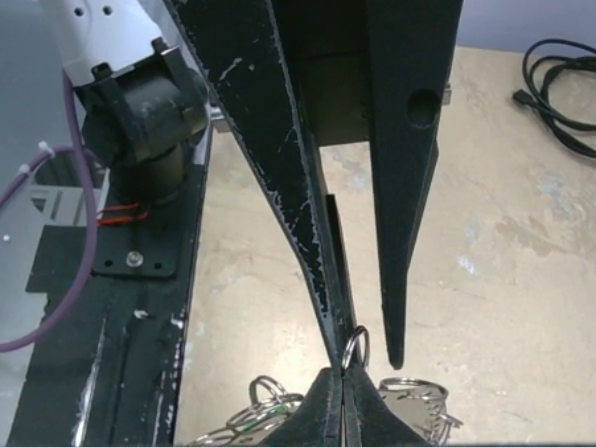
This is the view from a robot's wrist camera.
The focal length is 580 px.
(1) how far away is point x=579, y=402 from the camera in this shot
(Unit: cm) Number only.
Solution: 45.6
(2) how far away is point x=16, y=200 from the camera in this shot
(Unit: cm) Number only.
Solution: 53.1
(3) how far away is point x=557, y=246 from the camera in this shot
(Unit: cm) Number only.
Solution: 54.9
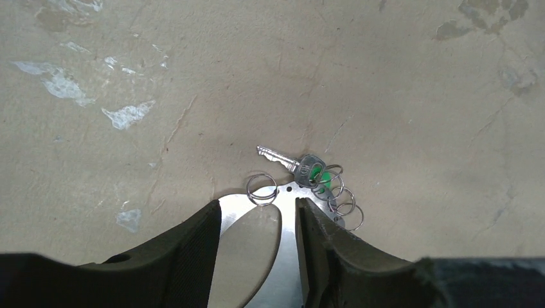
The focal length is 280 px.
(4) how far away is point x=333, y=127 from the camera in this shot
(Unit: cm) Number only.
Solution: 20.9
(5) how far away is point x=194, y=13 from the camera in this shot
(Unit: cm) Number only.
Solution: 16.9
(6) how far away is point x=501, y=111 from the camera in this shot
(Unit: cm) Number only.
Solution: 24.7
